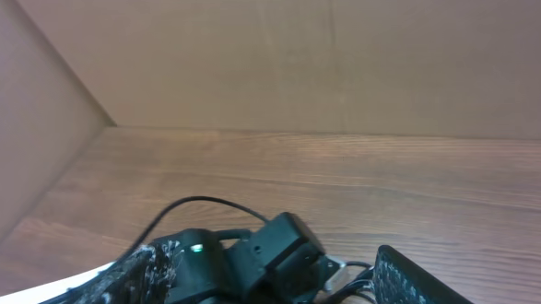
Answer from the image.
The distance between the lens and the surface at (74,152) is 102.0 cm.
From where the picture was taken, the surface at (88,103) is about 104.1 cm away.
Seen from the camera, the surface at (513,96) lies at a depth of 55.0 cm.
